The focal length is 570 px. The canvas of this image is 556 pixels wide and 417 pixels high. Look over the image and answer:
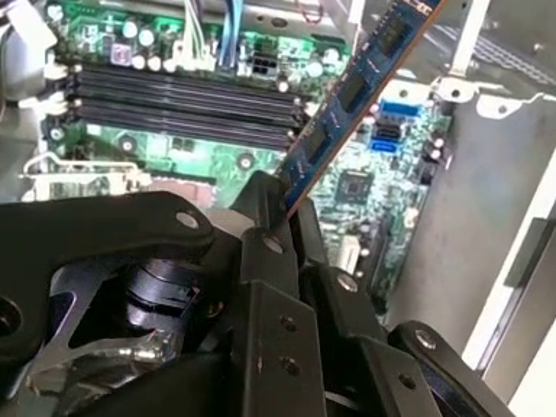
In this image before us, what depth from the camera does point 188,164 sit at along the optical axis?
0.363 meters

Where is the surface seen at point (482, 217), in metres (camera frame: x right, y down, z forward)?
(0.107, 0.005, 0.303)

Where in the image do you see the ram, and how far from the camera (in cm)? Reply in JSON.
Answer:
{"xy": [362, 102], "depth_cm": 13.6}

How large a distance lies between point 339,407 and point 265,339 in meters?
0.017

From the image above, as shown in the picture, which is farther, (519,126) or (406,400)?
(519,126)

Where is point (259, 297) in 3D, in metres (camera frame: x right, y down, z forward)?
(-0.003, 0.015, 0.096)

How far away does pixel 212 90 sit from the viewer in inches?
13.20

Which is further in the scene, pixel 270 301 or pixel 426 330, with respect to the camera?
pixel 426 330

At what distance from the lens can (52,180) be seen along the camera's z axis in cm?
33.8

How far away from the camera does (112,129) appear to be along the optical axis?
0.349m

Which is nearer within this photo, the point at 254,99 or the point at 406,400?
the point at 406,400

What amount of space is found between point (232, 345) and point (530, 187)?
0.697 ft

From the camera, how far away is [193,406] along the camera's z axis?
0.246ft

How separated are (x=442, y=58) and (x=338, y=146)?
0.106 metres

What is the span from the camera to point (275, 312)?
0.306ft

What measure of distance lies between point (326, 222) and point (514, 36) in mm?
157

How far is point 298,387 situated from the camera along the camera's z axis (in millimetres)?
79

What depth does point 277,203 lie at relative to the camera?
14.5 centimetres
